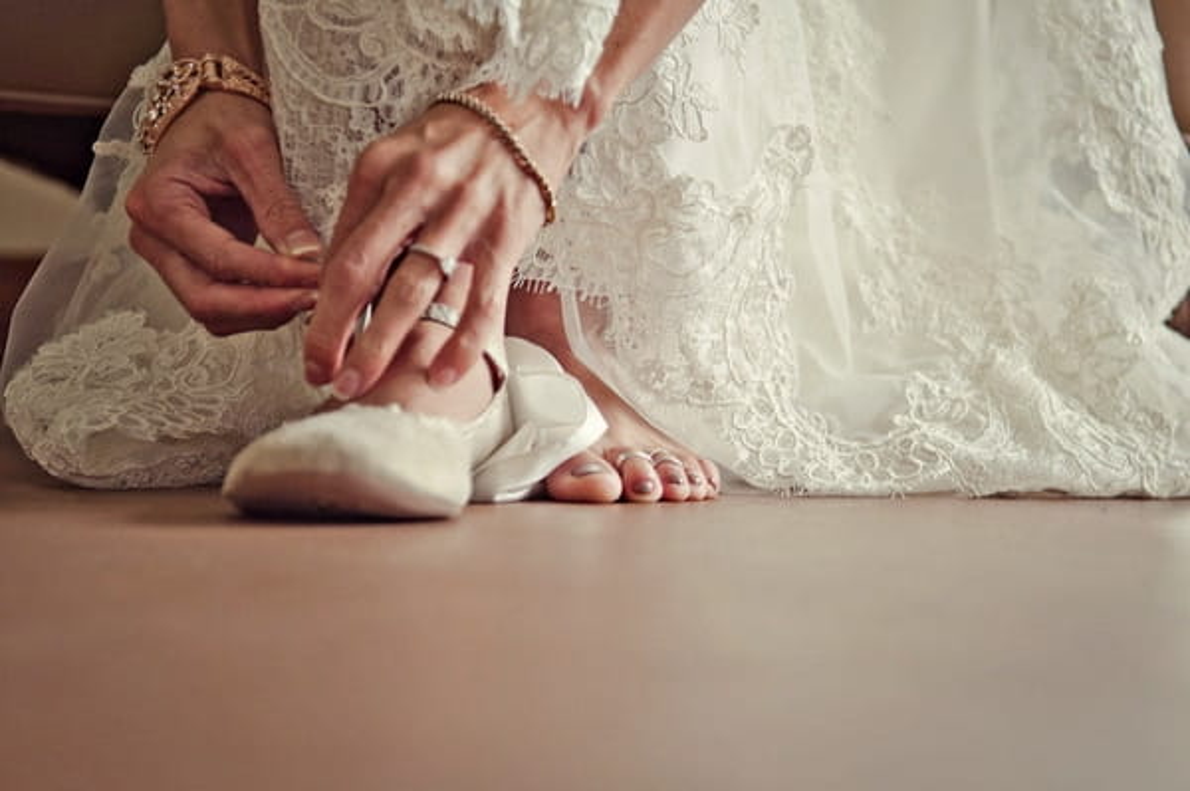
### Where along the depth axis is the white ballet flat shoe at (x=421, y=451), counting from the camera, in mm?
972 millimeters, roughly.

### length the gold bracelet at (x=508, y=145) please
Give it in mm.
Around 65 millimeters, longest side.

